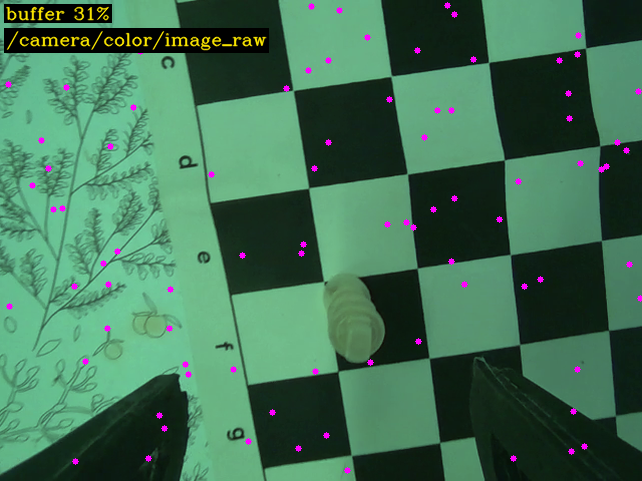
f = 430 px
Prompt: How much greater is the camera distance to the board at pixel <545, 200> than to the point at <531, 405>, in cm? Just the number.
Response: 9.1

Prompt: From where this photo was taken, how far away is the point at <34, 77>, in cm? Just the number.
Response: 16.2

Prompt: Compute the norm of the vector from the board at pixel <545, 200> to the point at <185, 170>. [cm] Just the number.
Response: 13.9

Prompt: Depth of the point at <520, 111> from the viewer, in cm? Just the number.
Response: 16.2

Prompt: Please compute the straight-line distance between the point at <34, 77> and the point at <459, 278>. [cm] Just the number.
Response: 17.9

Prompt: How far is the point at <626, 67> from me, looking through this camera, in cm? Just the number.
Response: 15.9

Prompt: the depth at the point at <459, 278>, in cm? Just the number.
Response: 16.8

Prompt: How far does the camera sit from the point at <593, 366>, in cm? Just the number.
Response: 17.2

